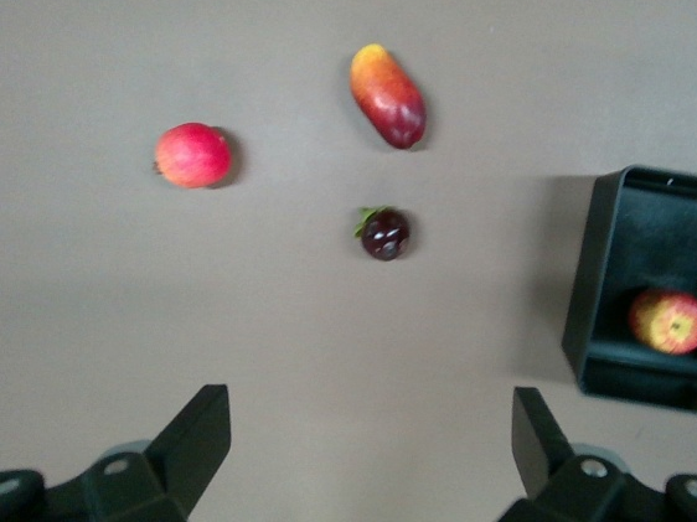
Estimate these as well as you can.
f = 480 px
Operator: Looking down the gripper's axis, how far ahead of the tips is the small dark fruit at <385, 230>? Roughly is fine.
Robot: Approx. 38cm.
